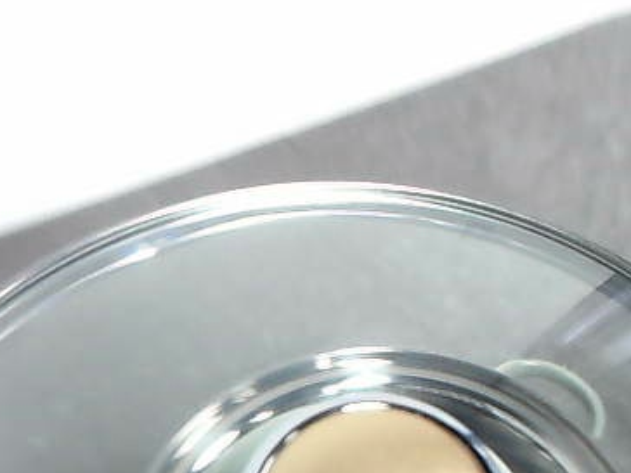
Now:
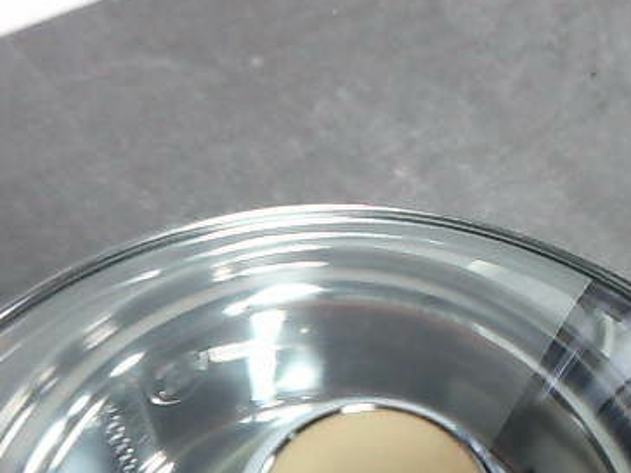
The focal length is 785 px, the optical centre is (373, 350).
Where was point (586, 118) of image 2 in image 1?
hidden
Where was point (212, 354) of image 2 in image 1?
hidden
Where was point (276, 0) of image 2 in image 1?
[355, 161]
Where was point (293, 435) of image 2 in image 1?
moved
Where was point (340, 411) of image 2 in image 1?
moved
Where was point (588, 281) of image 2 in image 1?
moved
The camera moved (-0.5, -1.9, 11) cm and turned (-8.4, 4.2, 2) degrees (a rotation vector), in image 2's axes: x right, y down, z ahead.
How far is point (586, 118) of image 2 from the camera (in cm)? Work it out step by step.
In image 1: hidden, so can't triangulate
Depth by eye ≈ 57.2 cm
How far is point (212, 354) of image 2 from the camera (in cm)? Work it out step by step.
In image 1: hidden, so can't triangulate
Depth by eye ≈ 20.7 cm
